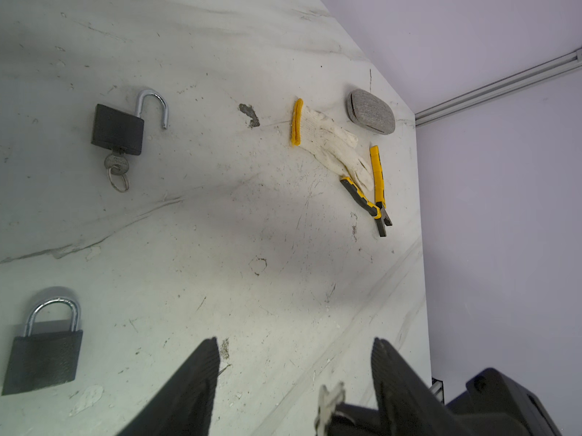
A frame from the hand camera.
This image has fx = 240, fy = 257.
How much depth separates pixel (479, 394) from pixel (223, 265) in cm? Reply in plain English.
That's about 13.3 cm.
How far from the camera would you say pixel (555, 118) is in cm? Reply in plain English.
Somewhere near 55.0 cm.
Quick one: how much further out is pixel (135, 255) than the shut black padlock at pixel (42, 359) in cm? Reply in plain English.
Around 4.8 cm deeper.
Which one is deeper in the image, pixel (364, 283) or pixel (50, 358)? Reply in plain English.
Pixel (364, 283), it's more distant.
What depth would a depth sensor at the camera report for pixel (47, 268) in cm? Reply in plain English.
Roughly 16.9 cm from the viewpoint.
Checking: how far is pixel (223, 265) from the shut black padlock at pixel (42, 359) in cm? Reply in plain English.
Roughly 13.4 cm.
